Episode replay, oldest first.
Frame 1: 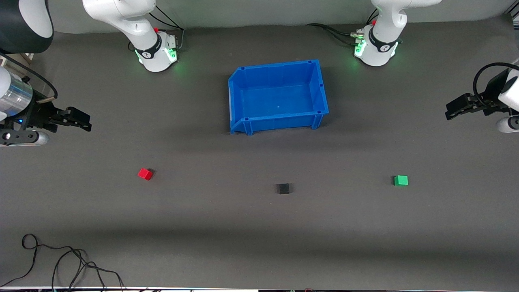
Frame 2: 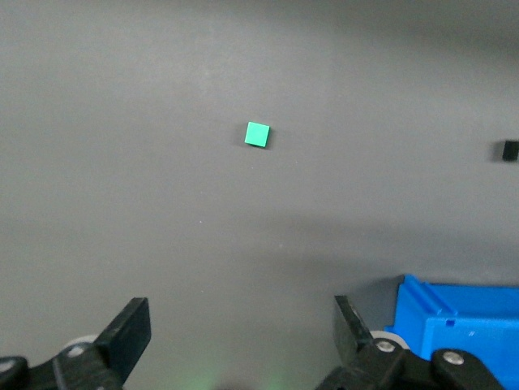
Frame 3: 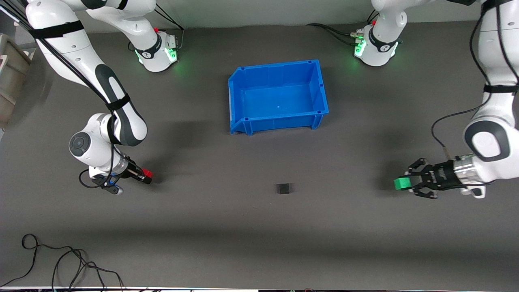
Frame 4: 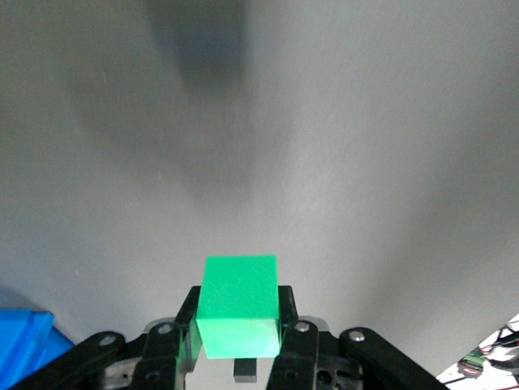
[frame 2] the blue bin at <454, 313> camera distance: 0.47 meters
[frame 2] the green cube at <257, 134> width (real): 0.04 meters
